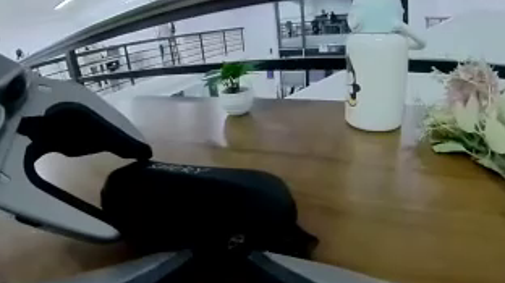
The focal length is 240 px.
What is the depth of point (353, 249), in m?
0.152
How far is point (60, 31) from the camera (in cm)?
420.5
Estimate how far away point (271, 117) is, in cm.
41.2
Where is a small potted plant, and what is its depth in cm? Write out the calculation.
Position in the image: (237, 97)
Edges: (224, 65), (250, 108)
Size in pixels = √((250 − 224)² + (108 − 65)²) = 50 px
Real size ≈ 8.7 cm
Distance from the camera = focal length × real size / size in pixels = 240 × 8.7 / 50 = 41.8 cm
